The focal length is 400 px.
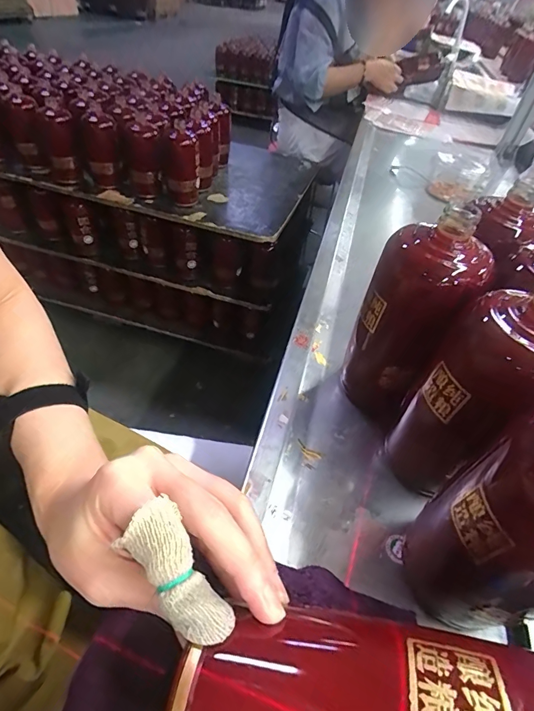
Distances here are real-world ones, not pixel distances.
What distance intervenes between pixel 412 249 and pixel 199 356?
3.508 ft

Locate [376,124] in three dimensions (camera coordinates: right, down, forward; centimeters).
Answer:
(30.5, -64.6, 110.2)

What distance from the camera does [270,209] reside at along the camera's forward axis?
3.556ft

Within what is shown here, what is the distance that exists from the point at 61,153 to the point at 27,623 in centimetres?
107.8

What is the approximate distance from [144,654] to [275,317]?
3.266 feet

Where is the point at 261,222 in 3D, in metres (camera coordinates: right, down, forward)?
(-0.014, -0.331, 0.982)

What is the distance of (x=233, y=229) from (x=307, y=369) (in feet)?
2.127

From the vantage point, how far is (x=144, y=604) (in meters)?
0.191

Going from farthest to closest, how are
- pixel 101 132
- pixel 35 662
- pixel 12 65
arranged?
1. pixel 12 65
2. pixel 101 132
3. pixel 35 662

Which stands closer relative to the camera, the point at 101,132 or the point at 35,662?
the point at 35,662

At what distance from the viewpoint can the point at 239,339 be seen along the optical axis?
1253 mm

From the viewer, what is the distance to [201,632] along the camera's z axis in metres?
0.163

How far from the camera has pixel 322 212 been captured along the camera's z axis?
202.0 cm

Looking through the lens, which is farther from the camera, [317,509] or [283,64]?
[283,64]

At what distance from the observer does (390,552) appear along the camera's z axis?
29.6cm

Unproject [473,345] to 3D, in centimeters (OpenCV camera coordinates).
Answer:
(13.7, -0.7, 26.2)

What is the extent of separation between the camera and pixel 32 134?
1.055 meters

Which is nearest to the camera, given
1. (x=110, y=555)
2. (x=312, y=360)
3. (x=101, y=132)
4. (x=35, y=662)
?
(x=110, y=555)

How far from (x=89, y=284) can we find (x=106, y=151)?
0.440m

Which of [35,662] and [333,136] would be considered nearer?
[35,662]

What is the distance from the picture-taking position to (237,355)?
127.0 centimetres

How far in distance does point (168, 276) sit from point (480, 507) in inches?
42.18

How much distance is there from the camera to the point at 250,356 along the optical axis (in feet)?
4.116
